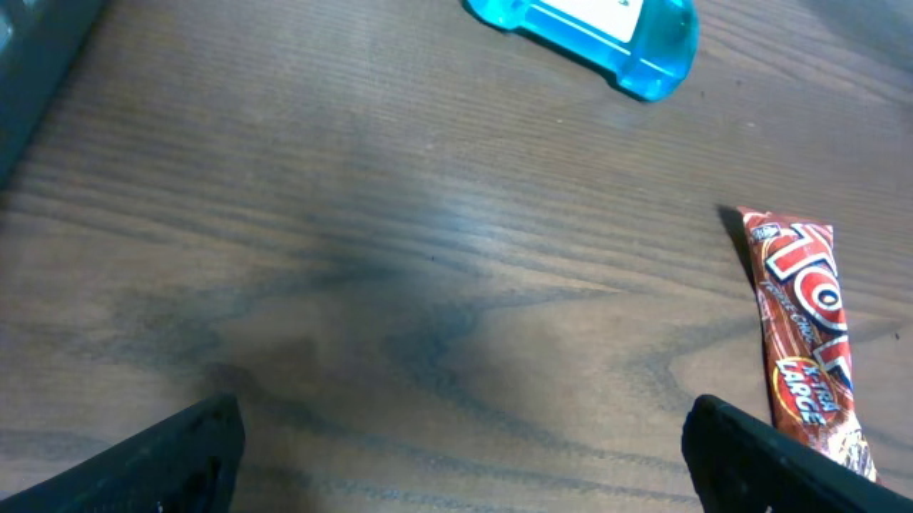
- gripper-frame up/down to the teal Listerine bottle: 2.8 in up.
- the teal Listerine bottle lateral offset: 3.6 in right.
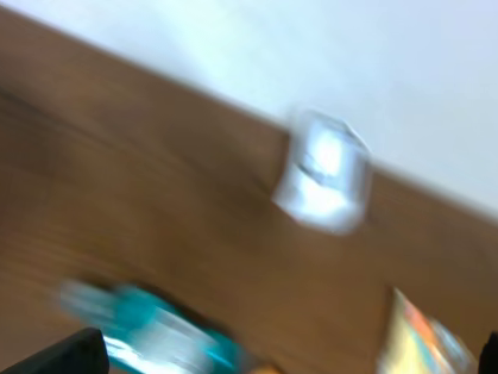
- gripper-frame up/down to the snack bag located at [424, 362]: 11.7 in down.
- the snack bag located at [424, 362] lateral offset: 6.4 in right.
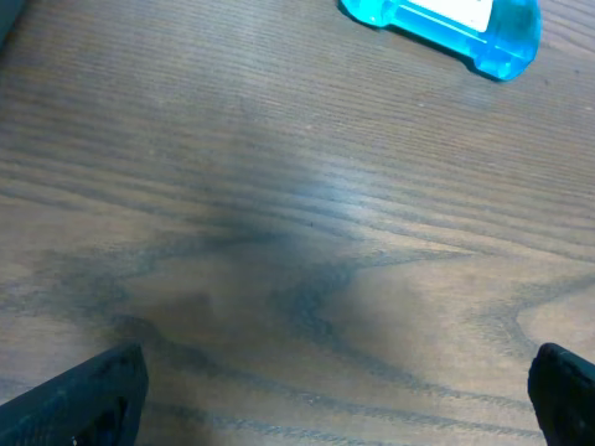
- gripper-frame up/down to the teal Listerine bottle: 2.8 in up.
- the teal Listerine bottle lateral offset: 3.8 in right.
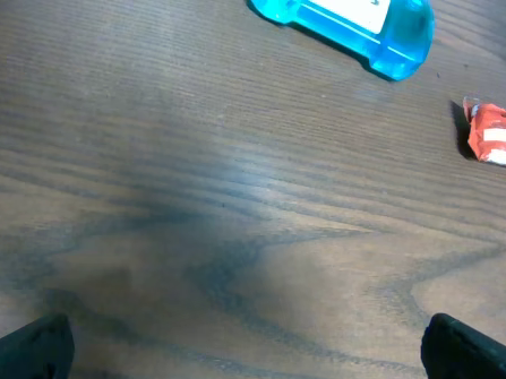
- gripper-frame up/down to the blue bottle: 2.8 in up.
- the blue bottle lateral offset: 3.6 in right.
